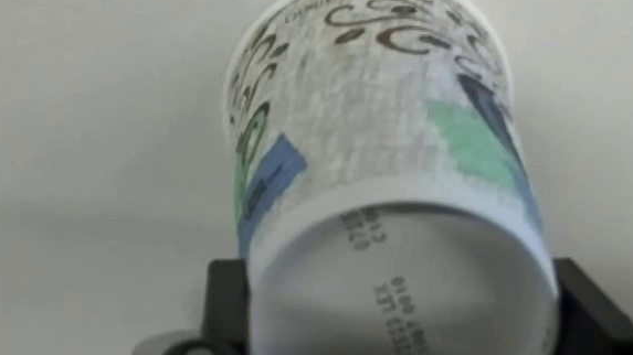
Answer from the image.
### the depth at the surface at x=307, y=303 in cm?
around 15.3 centimeters

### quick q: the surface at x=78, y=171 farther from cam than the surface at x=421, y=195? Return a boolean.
true

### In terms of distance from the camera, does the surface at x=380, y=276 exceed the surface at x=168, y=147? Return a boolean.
false

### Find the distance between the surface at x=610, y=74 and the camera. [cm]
around 24.6 centimeters

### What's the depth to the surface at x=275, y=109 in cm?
around 18.5 centimeters

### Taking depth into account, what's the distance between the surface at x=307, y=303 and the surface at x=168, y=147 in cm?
around 11.7 centimeters

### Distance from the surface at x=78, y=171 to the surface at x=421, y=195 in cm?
around 15.1 centimeters

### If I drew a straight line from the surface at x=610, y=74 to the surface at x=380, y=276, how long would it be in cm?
around 13.0 centimeters

